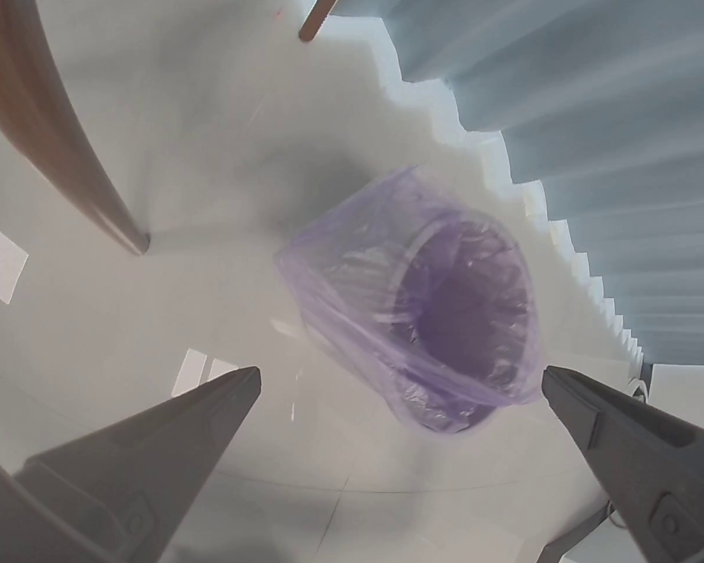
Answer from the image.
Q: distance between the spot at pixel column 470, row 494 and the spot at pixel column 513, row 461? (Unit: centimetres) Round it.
18cm
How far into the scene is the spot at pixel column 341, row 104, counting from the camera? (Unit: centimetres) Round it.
46cm
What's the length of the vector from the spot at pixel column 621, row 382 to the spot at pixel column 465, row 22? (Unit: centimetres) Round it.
189cm
